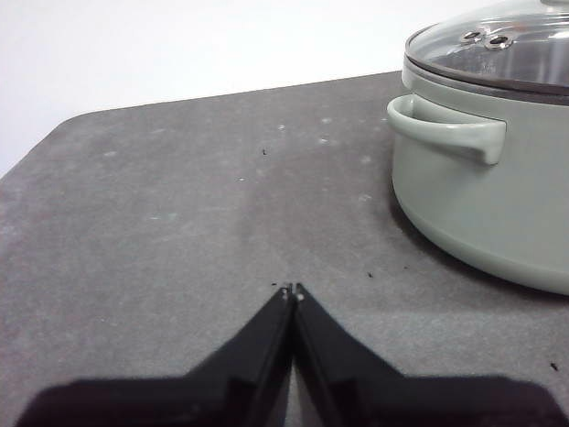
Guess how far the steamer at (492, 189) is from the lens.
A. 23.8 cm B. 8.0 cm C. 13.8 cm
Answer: A.
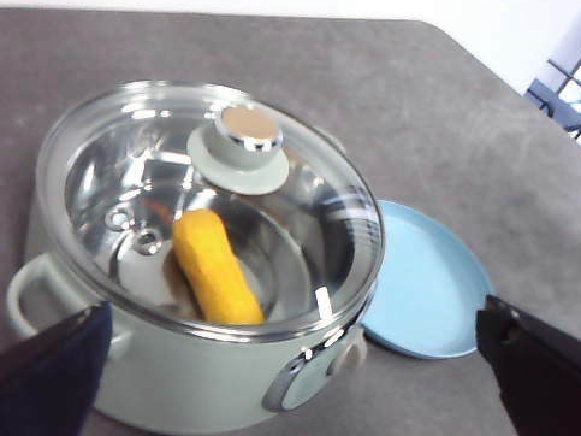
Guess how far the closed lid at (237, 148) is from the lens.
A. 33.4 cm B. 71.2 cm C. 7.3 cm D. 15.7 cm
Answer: A.
